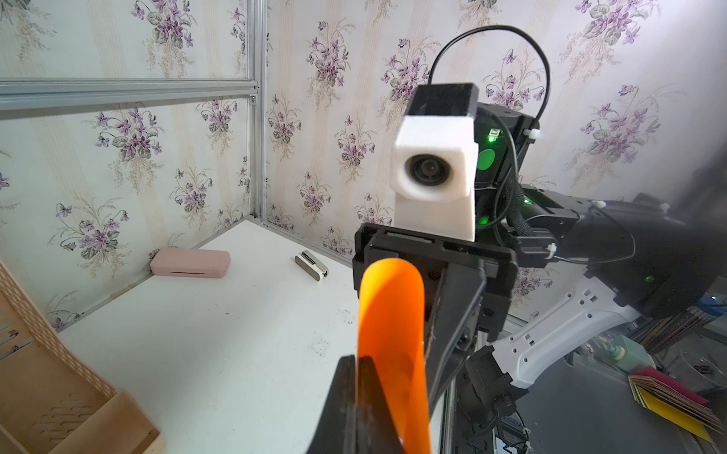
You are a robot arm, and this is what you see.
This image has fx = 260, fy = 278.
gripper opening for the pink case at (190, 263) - 7.0 centimetres
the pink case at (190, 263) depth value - 62.9 centimetres
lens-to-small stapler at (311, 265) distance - 71.6 centimetres
